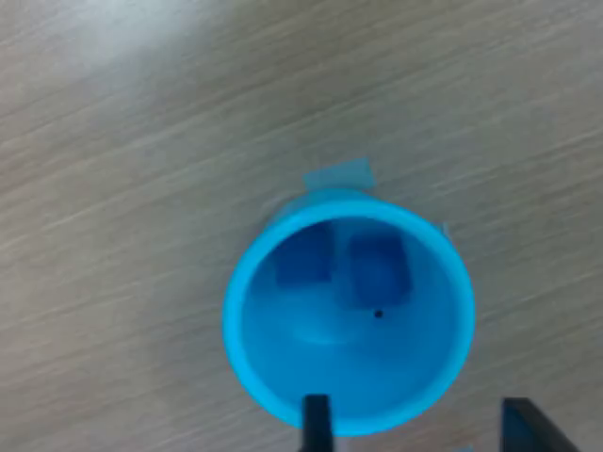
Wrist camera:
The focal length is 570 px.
Say the depth of the blue cup. In millimetres, please.
Answer: About 292 millimetres
Not the length, the width: how wide is the blue cup (millimetres)?
Answer: About 99 millimetres
